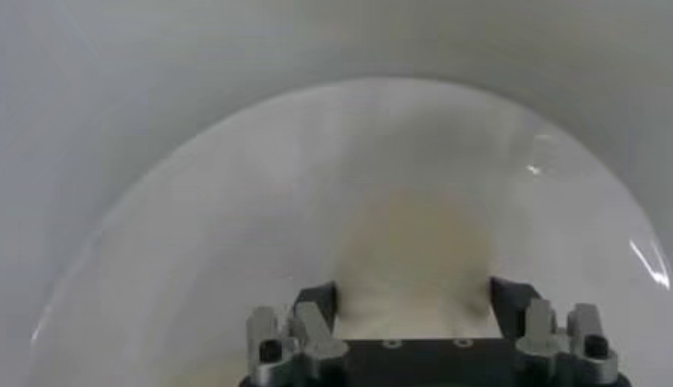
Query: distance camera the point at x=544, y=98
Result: about 253 mm
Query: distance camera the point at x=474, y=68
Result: about 249 mm
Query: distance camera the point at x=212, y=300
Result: about 231 mm
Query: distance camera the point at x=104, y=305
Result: about 222 mm
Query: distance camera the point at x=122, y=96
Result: about 233 mm
